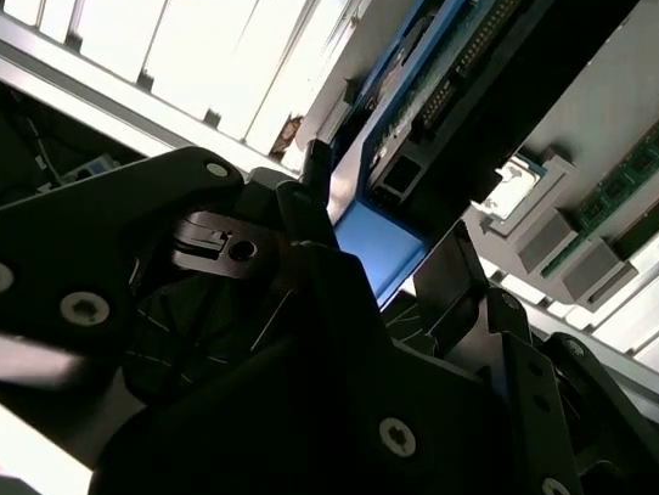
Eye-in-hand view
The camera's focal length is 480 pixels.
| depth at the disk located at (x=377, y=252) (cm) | 11.6 |
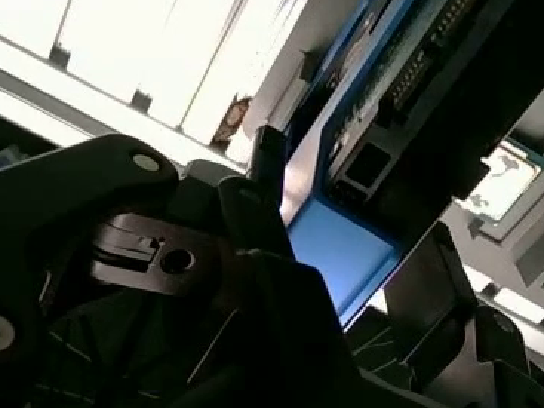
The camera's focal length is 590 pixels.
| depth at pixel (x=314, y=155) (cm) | 12.6 |
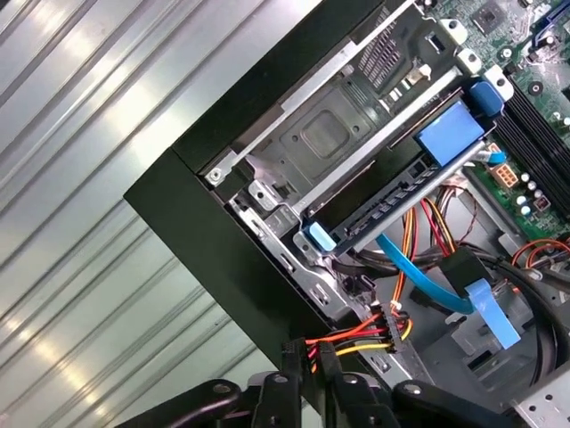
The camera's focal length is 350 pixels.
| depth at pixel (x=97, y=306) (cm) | 37.5 |
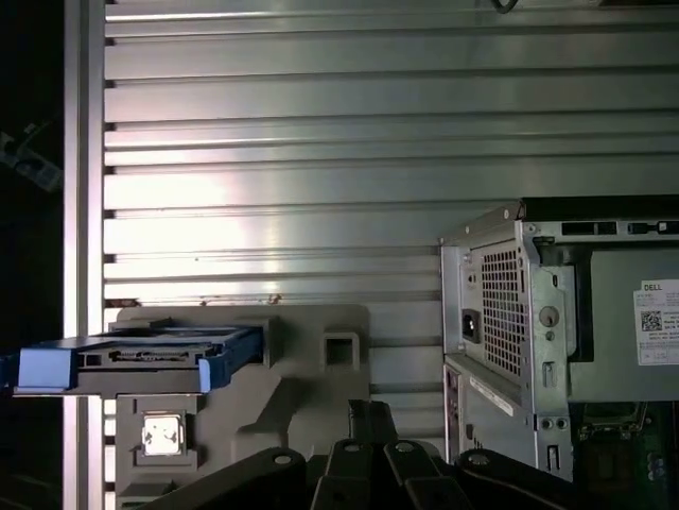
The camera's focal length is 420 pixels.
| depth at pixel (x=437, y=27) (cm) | 37.6 |
